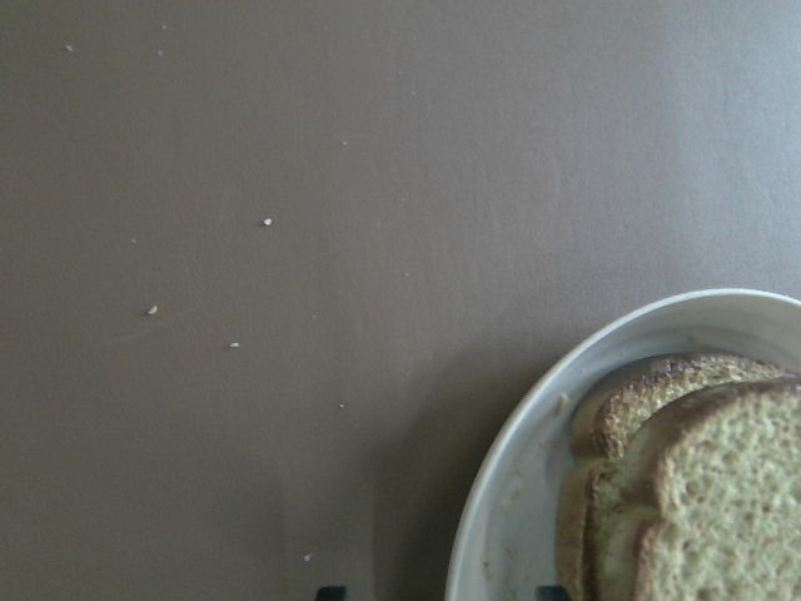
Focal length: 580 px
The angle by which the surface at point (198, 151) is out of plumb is 90 degrees.
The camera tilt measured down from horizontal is 74 degrees.
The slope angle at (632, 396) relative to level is 1 degree.
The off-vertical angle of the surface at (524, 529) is 90 degrees.
